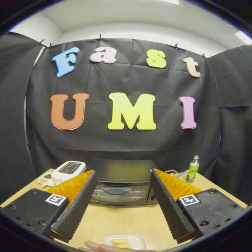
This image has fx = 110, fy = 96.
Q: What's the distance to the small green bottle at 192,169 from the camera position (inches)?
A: The camera is 20.4 inches from the small green bottle at 192,169.
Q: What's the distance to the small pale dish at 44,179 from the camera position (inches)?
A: The camera is 18.7 inches from the small pale dish at 44,179.
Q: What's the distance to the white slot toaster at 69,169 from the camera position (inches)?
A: The camera is 17.7 inches from the white slot toaster at 69,169.
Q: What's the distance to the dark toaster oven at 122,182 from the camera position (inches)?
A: The camera is 13.4 inches from the dark toaster oven at 122,182.
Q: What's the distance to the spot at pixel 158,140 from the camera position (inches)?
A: The camera is 30.6 inches from the spot at pixel 158,140.
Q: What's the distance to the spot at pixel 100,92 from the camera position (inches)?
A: The camera is 32.3 inches from the spot at pixel 100,92.
